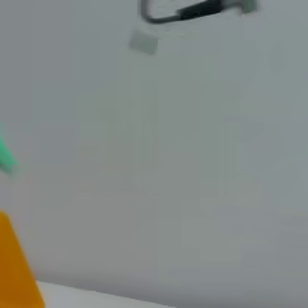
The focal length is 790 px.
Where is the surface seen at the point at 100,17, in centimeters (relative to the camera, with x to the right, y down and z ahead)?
(-5.6, -14.2, 82.1)

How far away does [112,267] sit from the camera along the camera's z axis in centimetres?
82.3

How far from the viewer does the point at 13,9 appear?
2.762 feet

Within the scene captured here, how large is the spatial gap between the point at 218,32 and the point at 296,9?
0.076 m

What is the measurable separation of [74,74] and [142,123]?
0.293 feet

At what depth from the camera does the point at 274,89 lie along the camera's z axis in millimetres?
786

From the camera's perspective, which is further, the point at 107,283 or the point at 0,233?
the point at 107,283

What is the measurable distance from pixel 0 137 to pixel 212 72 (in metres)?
0.237

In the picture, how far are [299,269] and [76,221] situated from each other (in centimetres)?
22.5

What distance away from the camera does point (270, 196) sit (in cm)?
78.8

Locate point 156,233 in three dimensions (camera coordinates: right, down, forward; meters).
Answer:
(0.002, 0.080, 0.813)

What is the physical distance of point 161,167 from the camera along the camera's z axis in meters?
0.810

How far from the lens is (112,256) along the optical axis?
823 millimetres

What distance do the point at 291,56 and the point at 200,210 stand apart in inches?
6.87

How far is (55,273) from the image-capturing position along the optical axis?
2.746 feet

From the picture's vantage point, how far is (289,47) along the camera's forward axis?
78.3cm

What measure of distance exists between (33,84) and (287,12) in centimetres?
27.0

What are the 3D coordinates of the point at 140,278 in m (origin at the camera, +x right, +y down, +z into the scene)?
(-0.014, 0.126, 0.817)

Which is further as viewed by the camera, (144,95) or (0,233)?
(144,95)

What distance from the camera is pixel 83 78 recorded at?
827 millimetres
